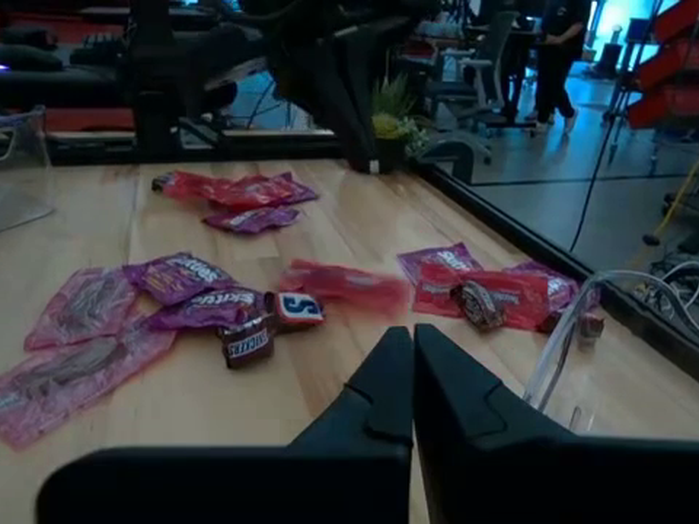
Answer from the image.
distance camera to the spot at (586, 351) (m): 0.35
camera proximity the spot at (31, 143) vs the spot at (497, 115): spot at (31, 143)
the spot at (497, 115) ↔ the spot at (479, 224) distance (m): 4.28
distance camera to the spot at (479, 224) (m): 0.55
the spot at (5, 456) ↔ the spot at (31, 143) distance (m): 0.34
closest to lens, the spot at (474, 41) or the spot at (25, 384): spot at (25, 384)
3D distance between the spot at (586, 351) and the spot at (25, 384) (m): 0.38
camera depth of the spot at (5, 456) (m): 0.24
